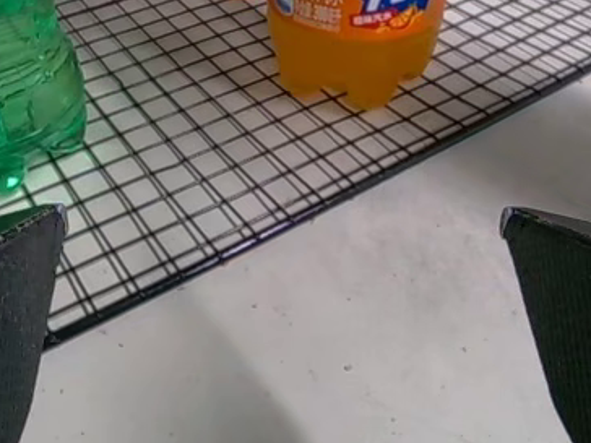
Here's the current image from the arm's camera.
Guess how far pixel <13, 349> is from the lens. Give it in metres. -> It's roughly 0.078 m from the lens.
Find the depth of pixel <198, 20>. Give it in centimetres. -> Pixel <198, 20> sits about 27.1 cm away.
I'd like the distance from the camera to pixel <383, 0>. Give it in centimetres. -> About 19.7 cm from the camera.
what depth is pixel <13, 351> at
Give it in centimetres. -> 7.8 cm, roughly.
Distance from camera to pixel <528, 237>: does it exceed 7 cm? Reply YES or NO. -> YES
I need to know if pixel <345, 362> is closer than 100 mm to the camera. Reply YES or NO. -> NO
